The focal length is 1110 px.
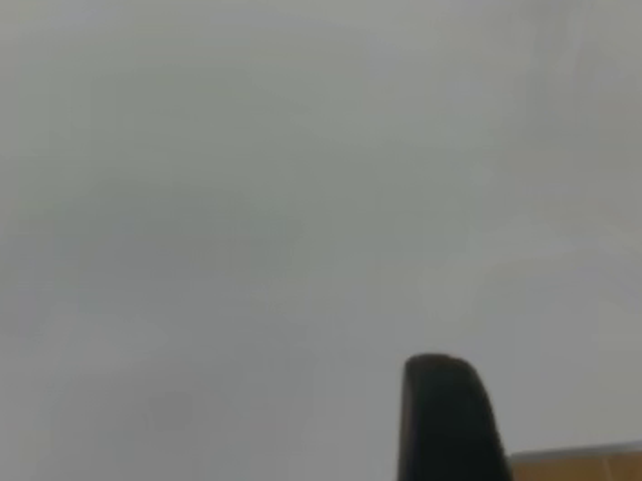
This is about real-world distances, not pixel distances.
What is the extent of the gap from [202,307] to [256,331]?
0.087ft

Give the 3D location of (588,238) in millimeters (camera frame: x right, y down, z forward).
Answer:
(123, -1, 524)

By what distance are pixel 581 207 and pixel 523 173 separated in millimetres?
31

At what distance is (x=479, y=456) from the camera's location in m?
0.105

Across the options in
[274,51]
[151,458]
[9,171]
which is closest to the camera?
[151,458]

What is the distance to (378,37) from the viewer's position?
0.555 m

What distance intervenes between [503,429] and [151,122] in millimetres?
214

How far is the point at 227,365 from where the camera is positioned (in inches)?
19.17

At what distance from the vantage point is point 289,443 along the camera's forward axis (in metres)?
0.477

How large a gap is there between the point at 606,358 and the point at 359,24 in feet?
0.655

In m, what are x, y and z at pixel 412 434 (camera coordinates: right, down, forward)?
(0.009, 0.019, 0.109)

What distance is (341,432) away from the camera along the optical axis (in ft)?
1.579

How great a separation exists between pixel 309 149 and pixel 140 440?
0.514 ft

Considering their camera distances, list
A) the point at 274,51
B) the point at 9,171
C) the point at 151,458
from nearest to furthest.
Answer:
the point at 151,458, the point at 9,171, the point at 274,51

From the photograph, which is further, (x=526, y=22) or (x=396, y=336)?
(x=526, y=22)

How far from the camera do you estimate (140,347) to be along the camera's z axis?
1.596ft

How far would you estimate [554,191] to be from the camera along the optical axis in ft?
1.743

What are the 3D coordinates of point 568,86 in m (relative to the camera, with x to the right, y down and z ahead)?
(0.122, -0.076, 0.553)

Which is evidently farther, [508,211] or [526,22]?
[526,22]

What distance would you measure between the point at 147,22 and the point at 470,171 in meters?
0.176

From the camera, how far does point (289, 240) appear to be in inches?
20.11

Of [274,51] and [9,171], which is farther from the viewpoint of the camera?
[274,51]

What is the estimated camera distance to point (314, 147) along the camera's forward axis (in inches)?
20.83
